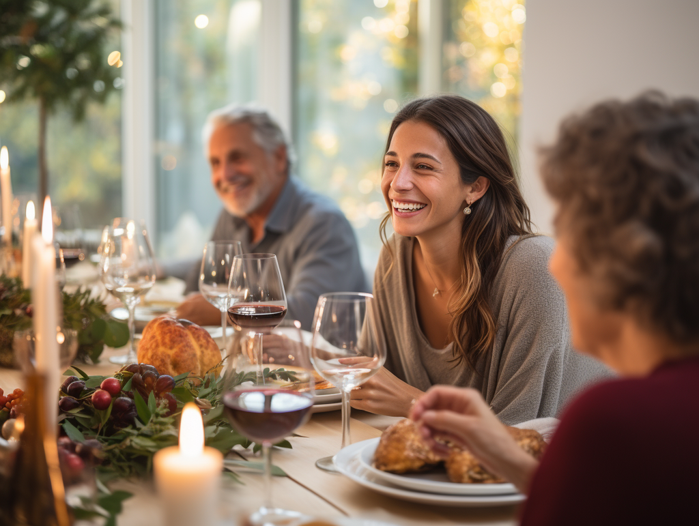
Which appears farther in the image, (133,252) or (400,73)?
(400,73)

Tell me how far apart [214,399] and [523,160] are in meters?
2.21

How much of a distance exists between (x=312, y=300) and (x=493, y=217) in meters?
1.15

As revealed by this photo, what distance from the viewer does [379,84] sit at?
428cm

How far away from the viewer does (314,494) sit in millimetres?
912

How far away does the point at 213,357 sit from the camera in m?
1.34

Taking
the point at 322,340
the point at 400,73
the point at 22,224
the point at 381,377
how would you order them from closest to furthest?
the point at 322,340
the point at 381,377
the point at 22,224
the point at 400,73

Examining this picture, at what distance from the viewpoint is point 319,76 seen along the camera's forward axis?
4.81 metres

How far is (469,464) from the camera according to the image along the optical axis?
884 millimetres

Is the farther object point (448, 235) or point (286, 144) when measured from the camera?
point (286, 144)

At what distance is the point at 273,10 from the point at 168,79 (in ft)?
3.24

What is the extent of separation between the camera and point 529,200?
2.88m

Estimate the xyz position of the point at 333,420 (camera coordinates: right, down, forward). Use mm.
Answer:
(-30, 298, 1269)

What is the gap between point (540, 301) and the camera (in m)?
1.47

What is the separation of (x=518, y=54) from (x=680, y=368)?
303cm

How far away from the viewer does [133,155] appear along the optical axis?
5.21 m

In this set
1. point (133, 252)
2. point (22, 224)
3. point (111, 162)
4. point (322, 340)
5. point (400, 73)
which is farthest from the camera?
point (111, 162)

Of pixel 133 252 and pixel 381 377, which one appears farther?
pixel 133 252

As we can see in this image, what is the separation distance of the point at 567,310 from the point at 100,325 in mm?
1106

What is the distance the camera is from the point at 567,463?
600 millimetres

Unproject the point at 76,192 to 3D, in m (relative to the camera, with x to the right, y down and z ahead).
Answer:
(-2.00, -0.52, 4.91)

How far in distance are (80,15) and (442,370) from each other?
10.7ft

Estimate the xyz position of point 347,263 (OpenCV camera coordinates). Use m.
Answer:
(-0.01, 0.00, 2.90)
